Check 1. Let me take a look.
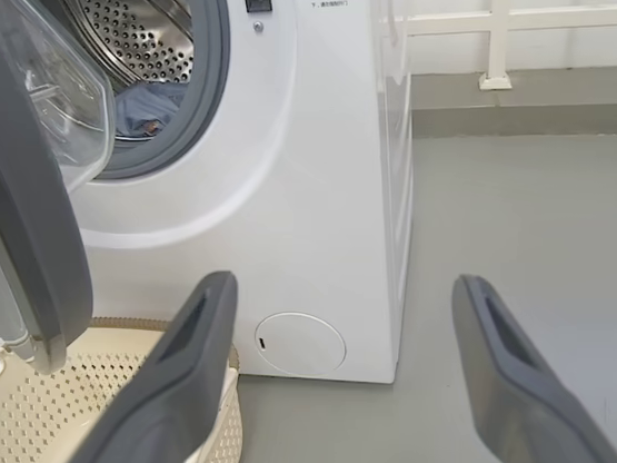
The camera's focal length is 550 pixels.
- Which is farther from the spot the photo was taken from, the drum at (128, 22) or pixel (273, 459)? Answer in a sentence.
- Of the drum at (128, 22) and pixel (273, 459), the one farther from the camera is the drum at (128, 22).
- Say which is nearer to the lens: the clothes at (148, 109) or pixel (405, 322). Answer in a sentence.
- Between the clothes at (148, 109) and pixel (405, 322), the one closer to the camera is the clothes at (148, 109).
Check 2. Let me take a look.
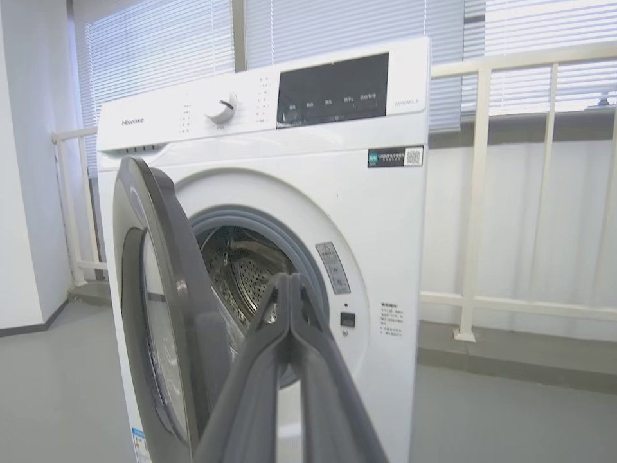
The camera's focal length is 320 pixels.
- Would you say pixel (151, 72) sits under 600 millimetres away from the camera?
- No
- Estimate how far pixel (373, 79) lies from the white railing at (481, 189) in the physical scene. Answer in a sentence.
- The direct distance between the white railing at (481, 189) and pixel (373, 79) works out to 816 millimetres.
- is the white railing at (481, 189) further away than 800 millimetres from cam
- Yes
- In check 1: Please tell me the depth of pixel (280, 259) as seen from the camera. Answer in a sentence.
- From where the picture was taken, pixel (280, 259) is about 560 millimetres away.
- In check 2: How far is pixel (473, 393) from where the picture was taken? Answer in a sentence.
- Pixel (473, 393) appears at a camera distance of 973 millimetres.
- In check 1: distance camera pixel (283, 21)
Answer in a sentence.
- The distance between the camera and pixel (283, 21) comes out to 438 millimetres.
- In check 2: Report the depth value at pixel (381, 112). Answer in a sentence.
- Pixel (381, 112) lies at roughly 403 millimetres from the camera.
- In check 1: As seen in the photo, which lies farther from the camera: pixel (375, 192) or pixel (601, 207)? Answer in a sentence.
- Of pixel (375, 192) and pixel (601, 207), the one farther from the camera is pixel (601, 207).
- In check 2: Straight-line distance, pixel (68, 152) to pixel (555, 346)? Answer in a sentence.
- Pixel (555, 346) lies at a distance from pixel (68, 152) of about 2336 millimetres.
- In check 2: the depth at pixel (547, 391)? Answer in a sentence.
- The z-distance from the camera to pixel (547, 391) is 977 millimetres.
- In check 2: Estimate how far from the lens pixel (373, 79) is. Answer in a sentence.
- Pixel (373, 79) sits 408 millimetres from the camera.
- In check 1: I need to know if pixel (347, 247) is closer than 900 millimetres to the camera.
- Yes
